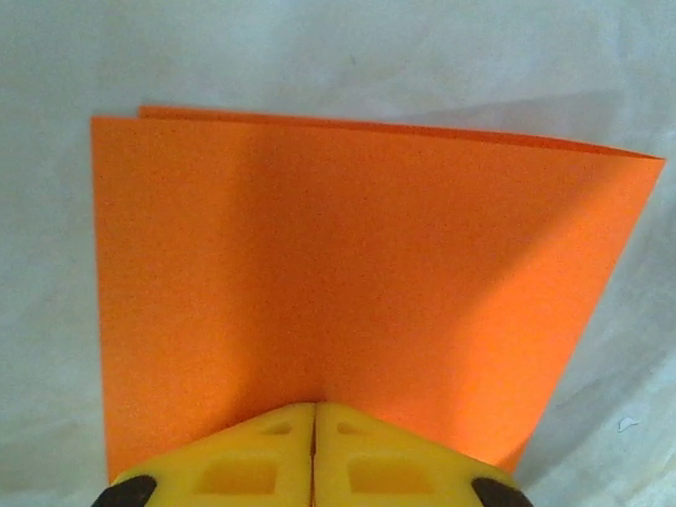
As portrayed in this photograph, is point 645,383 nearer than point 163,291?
No

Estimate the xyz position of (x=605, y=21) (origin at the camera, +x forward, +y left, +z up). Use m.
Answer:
(0.092, -0.050, 0.043)

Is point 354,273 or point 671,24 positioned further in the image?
point 671,24

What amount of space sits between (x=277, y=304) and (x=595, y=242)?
0.273ft

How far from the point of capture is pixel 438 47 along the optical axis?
0.075 metres

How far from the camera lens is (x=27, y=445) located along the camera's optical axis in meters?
0.065

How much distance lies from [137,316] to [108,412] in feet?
0.053

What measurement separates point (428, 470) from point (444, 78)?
5.9cm

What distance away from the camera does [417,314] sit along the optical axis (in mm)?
96

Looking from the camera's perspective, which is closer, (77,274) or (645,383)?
(77,274)

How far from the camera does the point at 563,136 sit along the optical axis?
10.0 centimetres

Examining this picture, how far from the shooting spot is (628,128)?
0.110 meters

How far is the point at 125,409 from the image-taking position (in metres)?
0.071

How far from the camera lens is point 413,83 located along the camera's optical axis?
0.075 metres

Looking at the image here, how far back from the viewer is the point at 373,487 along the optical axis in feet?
0.240

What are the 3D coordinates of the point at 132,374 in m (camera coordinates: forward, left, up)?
(0.069, 0.030, -0.018)

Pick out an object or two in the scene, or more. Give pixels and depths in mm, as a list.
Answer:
- sheet [355, 282]: 84 mm

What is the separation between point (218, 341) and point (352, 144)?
0.118 feet
